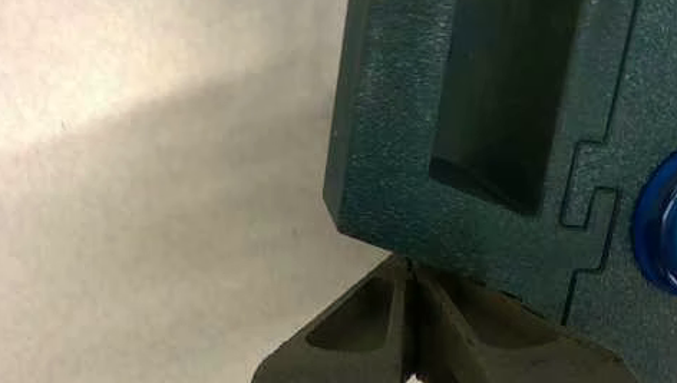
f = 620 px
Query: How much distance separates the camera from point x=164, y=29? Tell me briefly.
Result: 7.2 in from the camera.
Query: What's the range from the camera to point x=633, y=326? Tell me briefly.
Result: Around 5.2 in.
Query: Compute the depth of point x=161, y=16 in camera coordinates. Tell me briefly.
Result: It's about 7.2 in away.
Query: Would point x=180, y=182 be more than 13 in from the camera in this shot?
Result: no
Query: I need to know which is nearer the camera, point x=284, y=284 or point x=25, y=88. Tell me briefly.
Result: That would be point x=25, y=88.
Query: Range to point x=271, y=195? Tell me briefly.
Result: Point x=271, y=195 sits about 7.9 in away.
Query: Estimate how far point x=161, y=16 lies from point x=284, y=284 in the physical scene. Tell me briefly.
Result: ~3.7 in
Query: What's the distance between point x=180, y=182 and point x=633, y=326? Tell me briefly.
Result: They're about 5.3 in apart.
